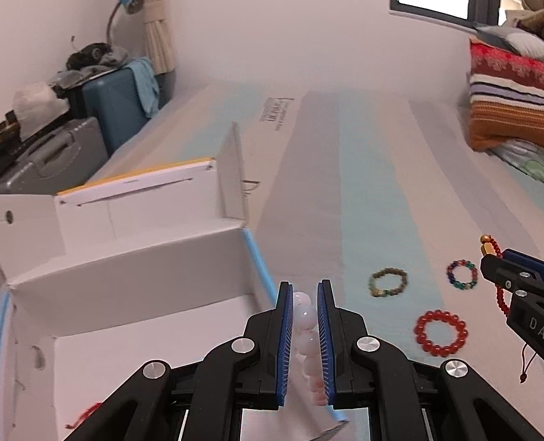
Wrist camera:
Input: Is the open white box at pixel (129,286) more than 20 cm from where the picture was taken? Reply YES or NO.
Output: YES
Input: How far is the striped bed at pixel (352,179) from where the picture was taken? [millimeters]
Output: 633
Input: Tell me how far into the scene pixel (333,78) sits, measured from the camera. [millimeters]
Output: 1101
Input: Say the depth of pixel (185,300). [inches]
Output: 13.8
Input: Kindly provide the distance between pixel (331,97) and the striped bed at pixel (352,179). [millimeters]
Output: 605
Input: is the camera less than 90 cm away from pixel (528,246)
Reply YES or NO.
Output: YES
